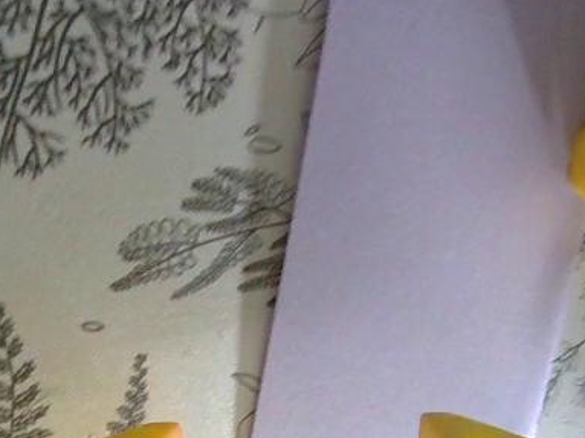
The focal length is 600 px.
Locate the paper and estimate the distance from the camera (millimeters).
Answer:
[454,165], 127 millimeters

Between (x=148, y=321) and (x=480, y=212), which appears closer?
(x=148, y=321)

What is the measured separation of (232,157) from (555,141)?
8.9 cm

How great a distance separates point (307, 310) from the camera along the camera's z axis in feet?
0.374

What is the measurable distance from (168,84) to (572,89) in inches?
4.05

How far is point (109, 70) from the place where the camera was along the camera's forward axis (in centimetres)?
8.3

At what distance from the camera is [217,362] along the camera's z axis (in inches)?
4.14

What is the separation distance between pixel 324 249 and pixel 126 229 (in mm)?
39

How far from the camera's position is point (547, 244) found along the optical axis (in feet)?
0.507

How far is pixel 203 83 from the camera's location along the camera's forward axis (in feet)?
0.298

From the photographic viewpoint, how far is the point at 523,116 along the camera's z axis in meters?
0.136

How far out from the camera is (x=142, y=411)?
9.9 cm

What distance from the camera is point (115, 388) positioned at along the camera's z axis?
0.095m

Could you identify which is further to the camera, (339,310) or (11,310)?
(339,310)

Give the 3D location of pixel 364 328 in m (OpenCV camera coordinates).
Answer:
(0.015, 0.023, 0.124)

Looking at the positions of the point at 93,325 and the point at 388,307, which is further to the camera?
the point at 388,307

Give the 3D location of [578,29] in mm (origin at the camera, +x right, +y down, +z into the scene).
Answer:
(67, -44, 139)

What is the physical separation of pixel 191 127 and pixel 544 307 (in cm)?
11.6
